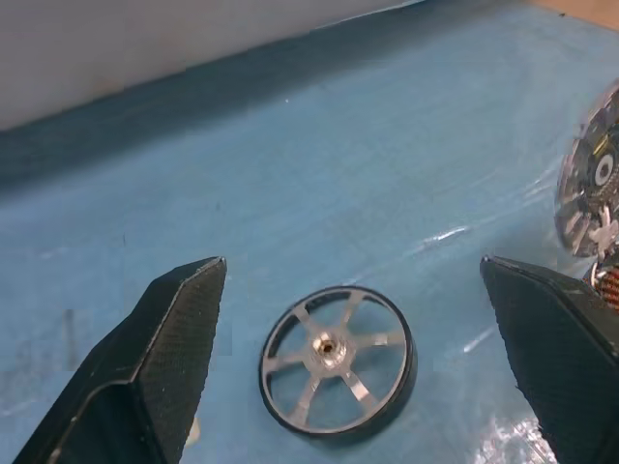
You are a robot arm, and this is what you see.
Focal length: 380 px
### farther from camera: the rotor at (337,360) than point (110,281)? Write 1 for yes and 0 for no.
0

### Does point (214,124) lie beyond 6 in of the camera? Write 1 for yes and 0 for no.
1

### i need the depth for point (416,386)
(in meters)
It's 0.199 m away.

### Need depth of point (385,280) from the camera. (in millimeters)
The camera is 245 mm from point (385,280).

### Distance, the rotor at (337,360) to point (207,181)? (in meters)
Looks like 0.203 m.

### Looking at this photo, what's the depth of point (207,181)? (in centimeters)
The depth is 33.0 cm.

